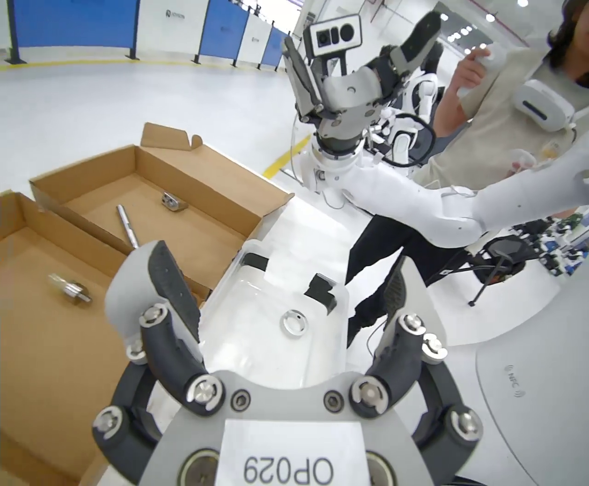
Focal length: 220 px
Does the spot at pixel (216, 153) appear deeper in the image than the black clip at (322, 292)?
yes
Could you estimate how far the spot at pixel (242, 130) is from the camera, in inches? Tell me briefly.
That's 96.1 inches.
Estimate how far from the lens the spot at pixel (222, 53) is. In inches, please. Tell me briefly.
Somewhere near 141.1 inches.
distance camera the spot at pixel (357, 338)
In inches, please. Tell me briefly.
53.7 inches.
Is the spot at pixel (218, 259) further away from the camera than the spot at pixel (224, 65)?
no
